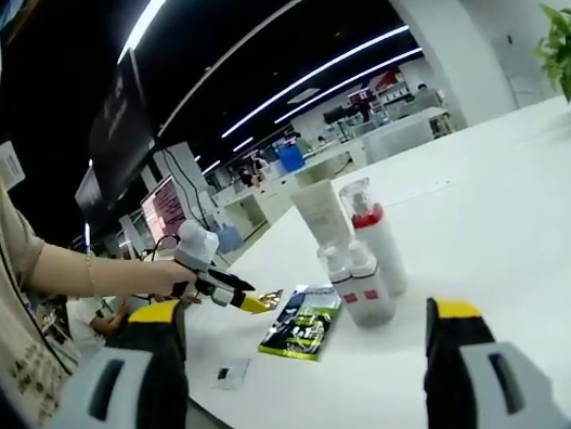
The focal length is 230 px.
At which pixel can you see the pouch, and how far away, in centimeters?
[305, 322], 32.2 centimeters

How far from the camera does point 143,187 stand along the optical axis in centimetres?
467.1

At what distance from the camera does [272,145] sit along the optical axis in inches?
200.87

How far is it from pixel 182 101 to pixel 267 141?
7.958 ft

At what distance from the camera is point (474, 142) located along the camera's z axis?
57.2 centimetres

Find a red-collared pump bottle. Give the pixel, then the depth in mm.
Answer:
(371, 230), 254 mm

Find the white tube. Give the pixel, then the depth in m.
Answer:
(323, 213), 0.283 m

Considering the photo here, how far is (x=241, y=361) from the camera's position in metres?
0.30

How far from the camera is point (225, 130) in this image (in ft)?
16.50

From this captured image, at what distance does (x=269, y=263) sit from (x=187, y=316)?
0.933ft

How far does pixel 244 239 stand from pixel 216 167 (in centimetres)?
228.4

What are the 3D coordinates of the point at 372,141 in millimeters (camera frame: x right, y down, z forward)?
(494, -419, 1189)

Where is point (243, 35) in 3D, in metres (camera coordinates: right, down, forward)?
(-0.609, -2.300, 2.236)

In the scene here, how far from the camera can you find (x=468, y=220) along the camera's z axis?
302 millimetres

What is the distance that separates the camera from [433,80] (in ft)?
12.93

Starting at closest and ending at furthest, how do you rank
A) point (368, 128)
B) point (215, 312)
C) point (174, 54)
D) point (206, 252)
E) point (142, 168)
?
point (206, 252)
point (215, 312)
point (142, 168)
point (174, 54)
point (368, 128)

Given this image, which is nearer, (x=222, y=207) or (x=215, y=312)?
(x=215, y=312)

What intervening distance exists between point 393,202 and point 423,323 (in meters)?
0.40

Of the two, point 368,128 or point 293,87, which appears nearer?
point 368,128

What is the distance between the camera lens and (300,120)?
17.226ft

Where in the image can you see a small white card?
(229, 374)
